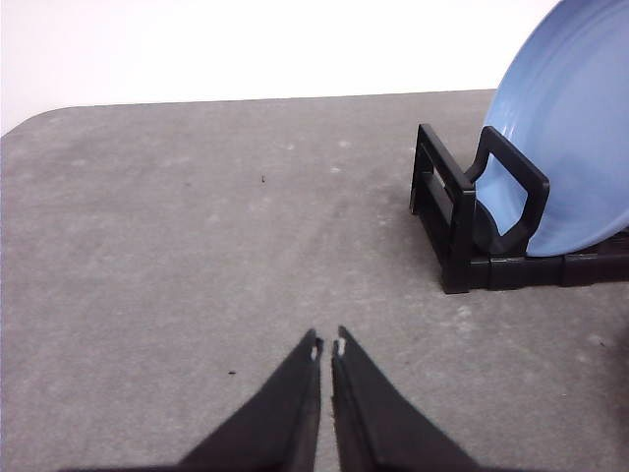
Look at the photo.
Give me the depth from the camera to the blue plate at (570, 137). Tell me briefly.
Estimated at 336 millimetres.
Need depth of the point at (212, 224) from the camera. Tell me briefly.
394 millimetres.
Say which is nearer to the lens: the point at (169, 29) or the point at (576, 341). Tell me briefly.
The point at (576, 341), I think.
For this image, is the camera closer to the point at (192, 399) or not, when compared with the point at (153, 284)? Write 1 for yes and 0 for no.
1
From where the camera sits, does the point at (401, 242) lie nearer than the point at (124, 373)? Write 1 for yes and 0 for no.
0
